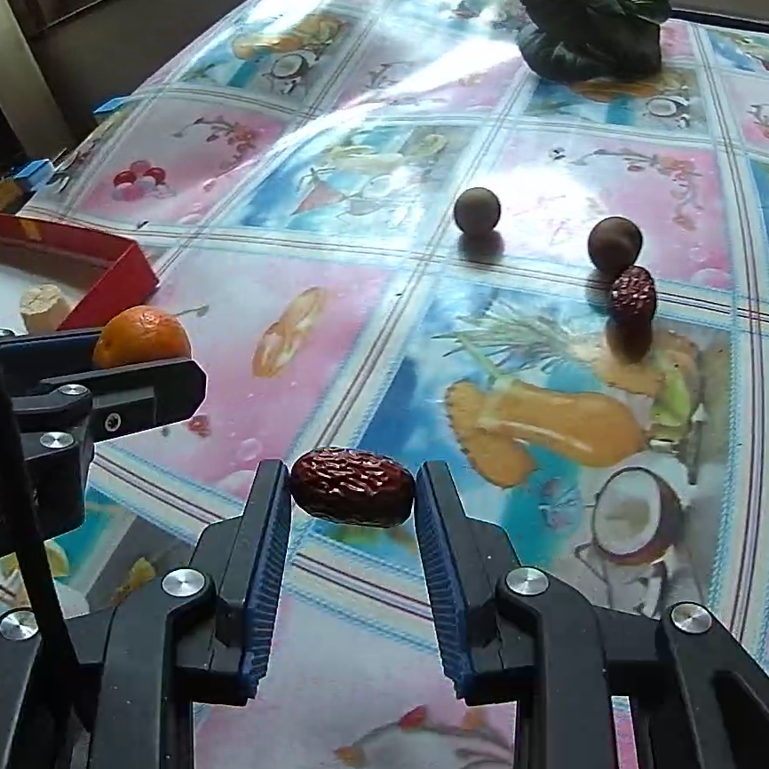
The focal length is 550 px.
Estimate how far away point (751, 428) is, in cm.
14.9
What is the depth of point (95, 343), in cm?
16.8
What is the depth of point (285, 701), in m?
0.13
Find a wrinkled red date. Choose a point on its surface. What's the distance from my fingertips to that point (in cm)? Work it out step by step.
Where the fingertips would meet: pixel (347, 492), depth ~ 12.9 cm
Wrinkled red date: pixel (345, 485), depth ~ 11.8 cm
Ahead = object depth - fingertip depth = 11.8 - 12.9 = -1.1 cm
Right of the fingertips ~ 0.0 cm
Down from the fingertips ~ -0.5 cm
Distance = sqrt(ahead**2 + right**2 + down**2) = sqrt((-1.1)**2 + 0.0**2 + (-0.5)**2) = 1.2 cm
